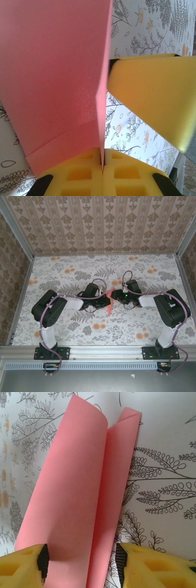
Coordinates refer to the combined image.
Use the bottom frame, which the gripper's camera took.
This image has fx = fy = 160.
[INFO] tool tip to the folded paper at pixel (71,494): 3 cm
